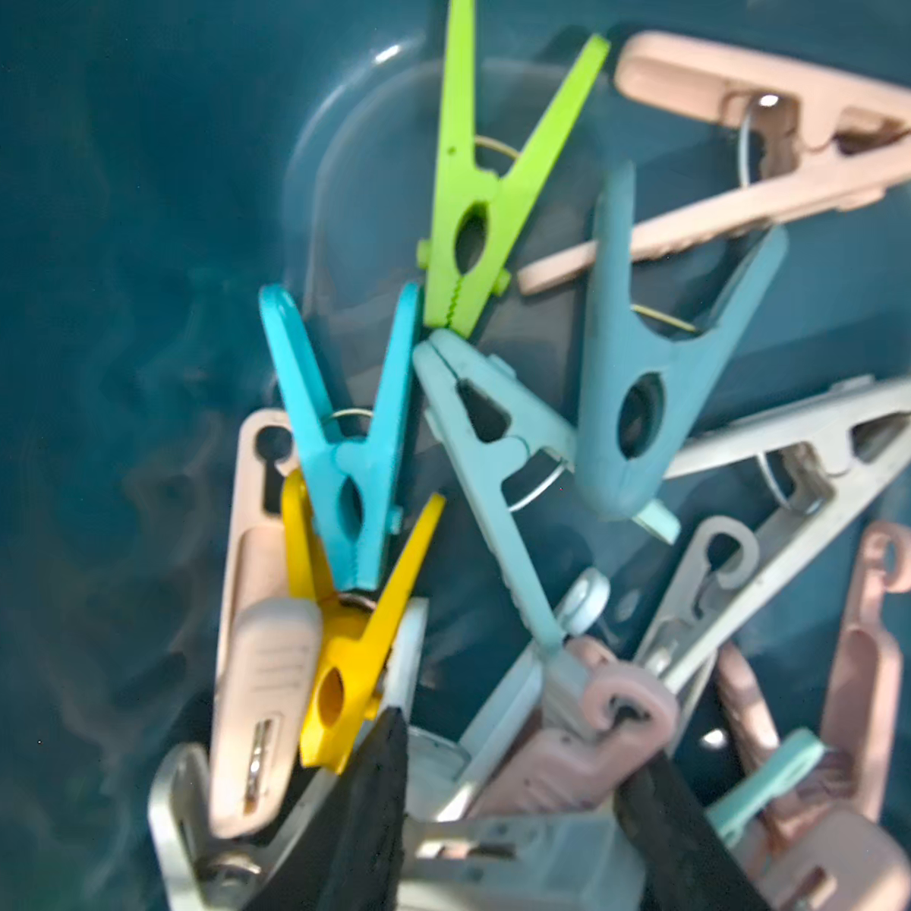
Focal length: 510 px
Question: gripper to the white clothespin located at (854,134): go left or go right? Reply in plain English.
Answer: In this image, the white clothespin located at (854,134) sits on the gripper's right.

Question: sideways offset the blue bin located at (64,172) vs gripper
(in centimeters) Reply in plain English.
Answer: The left-right offset of the blue bin with respect to the end effector is 5.7 cm left.

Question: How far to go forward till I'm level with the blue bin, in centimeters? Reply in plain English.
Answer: Along where the gripper points, the separation between its tips and the blue bin is 0.9 cm.

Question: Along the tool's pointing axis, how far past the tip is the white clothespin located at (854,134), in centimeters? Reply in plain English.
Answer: In the gripper's forward direction, the gap from the tips to the white clothespin located at (854,134) measures 4.4 cm.

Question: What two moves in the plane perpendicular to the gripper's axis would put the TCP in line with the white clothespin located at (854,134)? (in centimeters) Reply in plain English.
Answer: The in-plane displacement from the gripper axis to the white clothespin located at (854,134) amounts to 6.2 cm right and 9.3 cm up.

